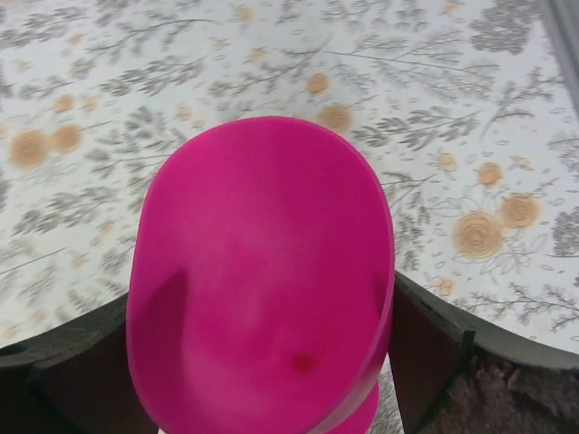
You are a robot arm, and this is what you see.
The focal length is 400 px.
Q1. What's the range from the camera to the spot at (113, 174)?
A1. around 38.0 cm

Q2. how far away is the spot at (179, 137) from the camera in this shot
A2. around 38.1 cm

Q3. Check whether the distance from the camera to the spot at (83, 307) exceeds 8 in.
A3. yes

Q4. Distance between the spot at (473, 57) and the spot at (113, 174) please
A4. around 35.3 cm

